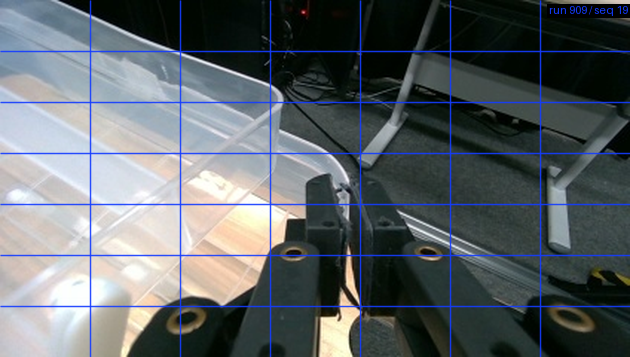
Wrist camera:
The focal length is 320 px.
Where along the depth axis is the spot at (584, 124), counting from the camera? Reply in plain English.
Maybe 1.22 metres.
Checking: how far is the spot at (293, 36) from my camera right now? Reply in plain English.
Maybe 1.68 metres.
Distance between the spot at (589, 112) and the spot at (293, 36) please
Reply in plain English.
Around 1.32 metres, point to point.
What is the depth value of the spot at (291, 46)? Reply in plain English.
I'd say 1.70 metres.
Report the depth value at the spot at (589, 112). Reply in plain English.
Roughly 1.19 metres.
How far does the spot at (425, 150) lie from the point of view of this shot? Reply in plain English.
Roughly 1.49 metres.
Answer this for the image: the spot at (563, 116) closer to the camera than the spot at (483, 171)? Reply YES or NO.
YES
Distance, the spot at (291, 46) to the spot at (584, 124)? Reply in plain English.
Around 1.33 metres, point to point.
